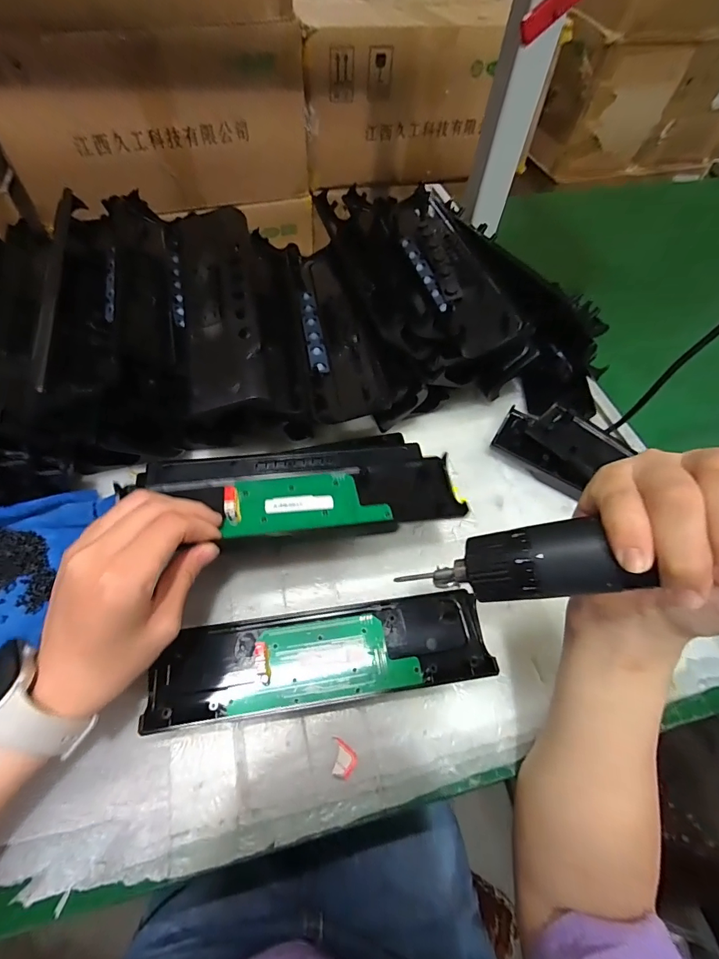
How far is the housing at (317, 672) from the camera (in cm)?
31.6
